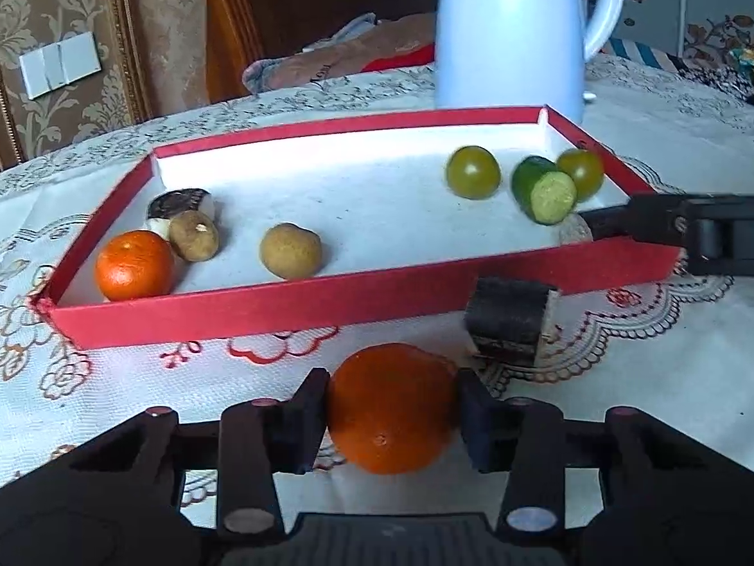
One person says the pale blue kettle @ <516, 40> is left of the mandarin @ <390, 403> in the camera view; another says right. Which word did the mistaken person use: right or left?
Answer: left
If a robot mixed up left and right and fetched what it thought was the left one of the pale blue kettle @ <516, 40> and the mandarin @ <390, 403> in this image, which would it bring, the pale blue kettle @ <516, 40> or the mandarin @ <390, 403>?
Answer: the pale blue kettle
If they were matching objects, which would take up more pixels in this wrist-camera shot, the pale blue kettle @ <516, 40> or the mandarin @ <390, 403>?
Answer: the mandarin
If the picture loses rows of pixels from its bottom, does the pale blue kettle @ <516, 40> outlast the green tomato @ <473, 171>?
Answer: yes
